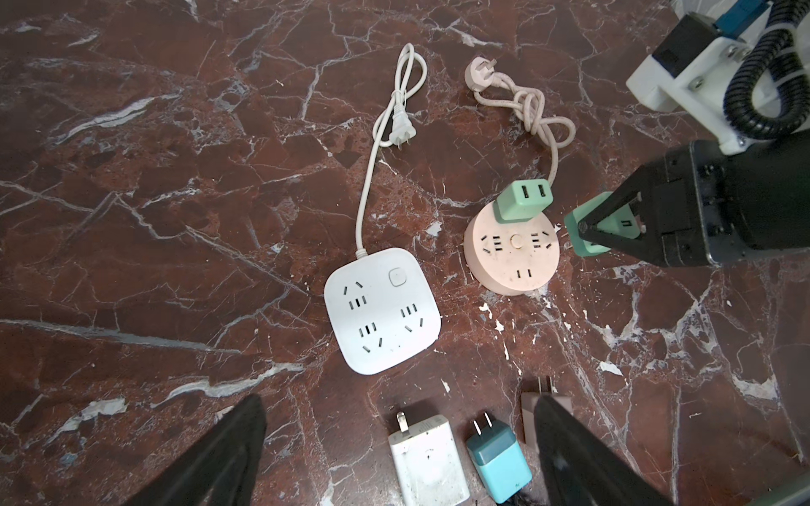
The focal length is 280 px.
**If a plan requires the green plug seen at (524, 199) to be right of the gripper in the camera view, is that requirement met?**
Yes.

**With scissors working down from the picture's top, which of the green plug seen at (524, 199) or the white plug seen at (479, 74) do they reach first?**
The white plug.

